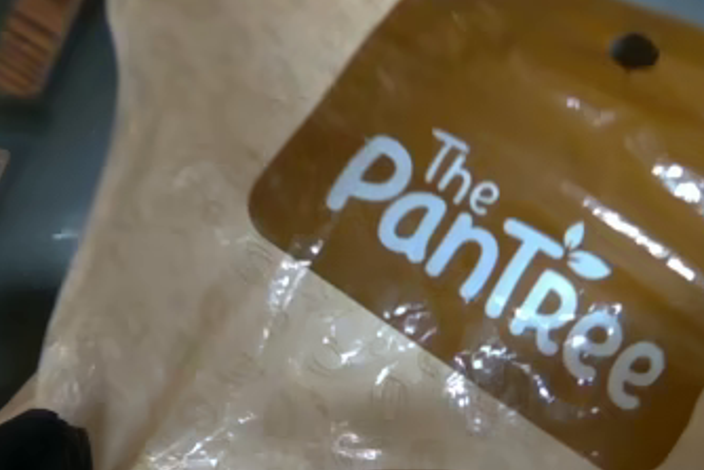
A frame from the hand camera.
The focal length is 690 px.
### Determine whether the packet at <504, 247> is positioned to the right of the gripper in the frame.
Yes

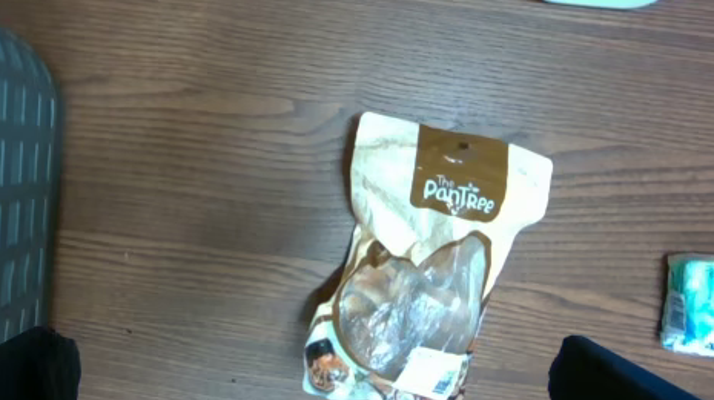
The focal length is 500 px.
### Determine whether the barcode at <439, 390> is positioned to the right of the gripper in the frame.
Yes

